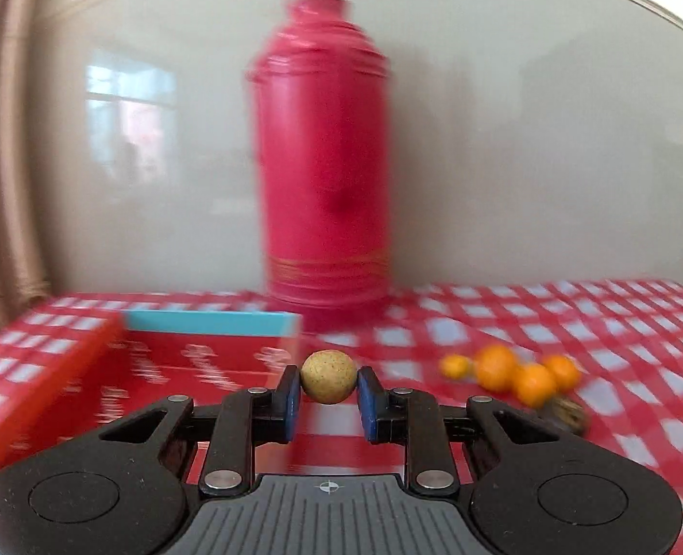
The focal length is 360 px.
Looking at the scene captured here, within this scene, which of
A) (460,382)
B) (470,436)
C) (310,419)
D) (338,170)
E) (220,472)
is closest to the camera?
(220,472)

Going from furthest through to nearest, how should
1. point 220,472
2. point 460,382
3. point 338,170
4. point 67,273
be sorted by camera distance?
point 67,273, point 338,170, point 460,382, point 220,472

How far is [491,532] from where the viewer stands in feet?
0.14

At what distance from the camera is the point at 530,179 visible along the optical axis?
0.45 m

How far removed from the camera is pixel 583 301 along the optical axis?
16.04 inches

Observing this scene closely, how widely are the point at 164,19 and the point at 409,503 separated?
620mm

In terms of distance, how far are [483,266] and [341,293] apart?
24.9 centimetres

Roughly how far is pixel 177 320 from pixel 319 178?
17.6 cm

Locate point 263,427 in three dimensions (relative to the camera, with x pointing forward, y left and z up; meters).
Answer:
(0.093, 0.022, -0.042)

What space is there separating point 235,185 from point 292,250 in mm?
187

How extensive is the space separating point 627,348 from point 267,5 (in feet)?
2.02

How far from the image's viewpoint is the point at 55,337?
13.36 inches

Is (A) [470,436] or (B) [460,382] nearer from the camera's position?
(A) [470,436]

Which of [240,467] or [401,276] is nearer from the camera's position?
[240,467]

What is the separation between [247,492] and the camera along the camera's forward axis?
5.6 cm

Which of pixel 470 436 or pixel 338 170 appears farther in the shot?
pixel 338 170

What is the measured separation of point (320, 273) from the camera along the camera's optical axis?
34.9 centimetres

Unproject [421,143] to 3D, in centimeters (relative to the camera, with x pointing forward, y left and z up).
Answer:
(44.9, -10.7, 17.8)

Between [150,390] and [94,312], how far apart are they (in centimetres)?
23.8

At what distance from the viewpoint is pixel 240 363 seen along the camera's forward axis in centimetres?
29.4

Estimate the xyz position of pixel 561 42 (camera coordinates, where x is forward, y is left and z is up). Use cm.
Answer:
(38.3, -33.6, 35.8)

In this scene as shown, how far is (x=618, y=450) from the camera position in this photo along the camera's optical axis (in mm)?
171

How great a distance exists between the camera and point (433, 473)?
0.06 metres
